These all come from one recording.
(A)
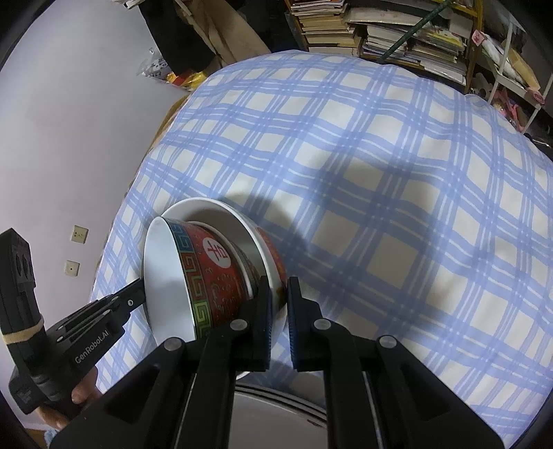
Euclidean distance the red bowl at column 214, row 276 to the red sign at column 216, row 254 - 0.015 m.
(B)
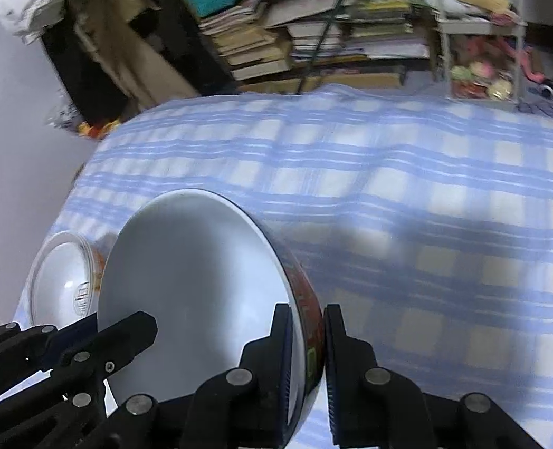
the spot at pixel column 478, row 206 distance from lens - 0.211 m.
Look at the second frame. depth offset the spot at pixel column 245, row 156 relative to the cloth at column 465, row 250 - 0.135 m.
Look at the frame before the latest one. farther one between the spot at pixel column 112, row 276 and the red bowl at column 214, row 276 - The spot at pixel column 112, row 276.
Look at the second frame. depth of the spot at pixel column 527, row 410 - 0.129 m.
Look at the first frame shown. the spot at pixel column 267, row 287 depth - 0.109 m.
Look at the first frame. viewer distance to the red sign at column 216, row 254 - 0.117 m.
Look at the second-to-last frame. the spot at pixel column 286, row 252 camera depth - 0.163 m.
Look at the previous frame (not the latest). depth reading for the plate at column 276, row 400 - 0.109 m.
